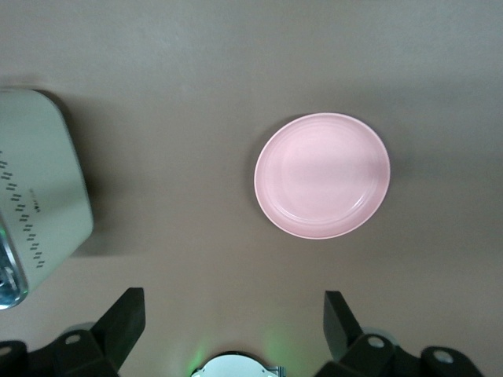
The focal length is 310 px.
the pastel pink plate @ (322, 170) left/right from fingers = Right 11.5 centimetres.
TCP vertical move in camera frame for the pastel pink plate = Up.
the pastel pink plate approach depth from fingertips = 31.0 centimetres.
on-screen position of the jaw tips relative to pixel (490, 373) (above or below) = Above.
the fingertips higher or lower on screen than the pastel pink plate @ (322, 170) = Lower.
